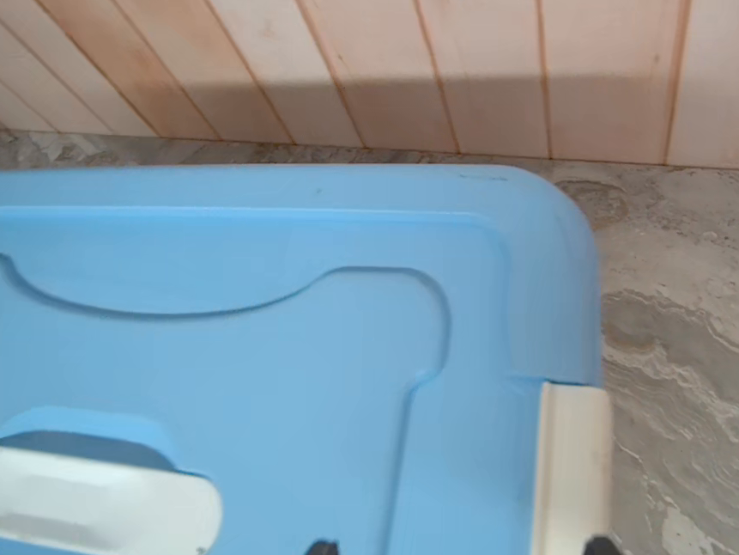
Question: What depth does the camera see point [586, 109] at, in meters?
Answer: 0.347

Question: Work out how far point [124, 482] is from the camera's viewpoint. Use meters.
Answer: 0.195

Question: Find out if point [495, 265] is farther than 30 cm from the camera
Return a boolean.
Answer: false

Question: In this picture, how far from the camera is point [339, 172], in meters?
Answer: 0.218

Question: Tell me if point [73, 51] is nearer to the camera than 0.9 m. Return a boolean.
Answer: true

